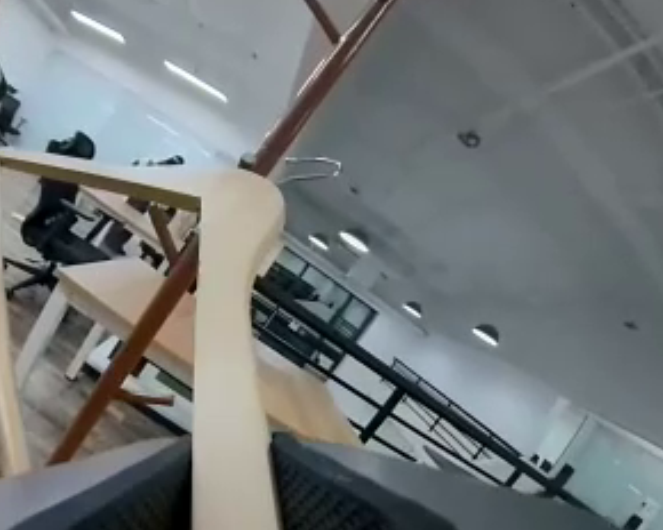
* **distance from camera to the spot at pixel <35, 382>:** 116 centimetres
* **the spot at pixel <67, 400> distance from lens:** 122 centimetres
* **the spot at pixel <524, 10> distance from the spot at pixel <35, 382>:** 349 centimetres
* **distance from camera to the spot at pixel <524, 10>:** 190 centimetres
* **distance from camera to the spot at pixel <202, 510>:** 8 centimetres
* **larger camera distance the spot at pixel <49, 199> or the spot at pixel <499, 14>:** the spot at pixel <499, 14>
* **the spot at pixel <58, 225> camera distance:** 165 centimetres
